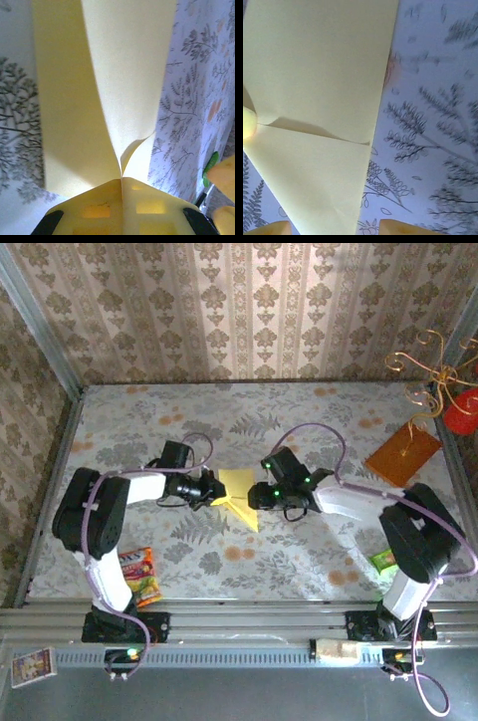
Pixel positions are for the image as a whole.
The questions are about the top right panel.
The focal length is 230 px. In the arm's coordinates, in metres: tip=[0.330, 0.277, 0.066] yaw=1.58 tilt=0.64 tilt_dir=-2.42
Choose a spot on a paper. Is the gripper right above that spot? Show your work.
Paper: at (313, 78)
Where the gripper would land: (373, 203)
Gap right in the picture ≈ -0.038 m
Gap up in the picture ≈ 0.082 m
Picture right, in the arm's axes = (cos(yaw), sin(yaw)) = (cos(1.58), sin(1.58)) = (-0.009, 1.000)
Picture up, in the arm's axes = (-sin(yaw), cos(yaw)) = (-1.000, -0.009)
Move = gap right × picture right + gap up × picture up = -0.038 × (-0.009, 1.000) + 0.082 × (-1.000, -0.009) = (-0.082, -0.039) m
New position = tip + move = (0.330, 0.277) + (-0.082, -0.039) = (0.248, 0.238) m
Length of the move = √((-0.082)² + (-0.039)²) = 0.091 m
Lined up (within 0.02 m)? 0.091 ≥ 0.02, so no
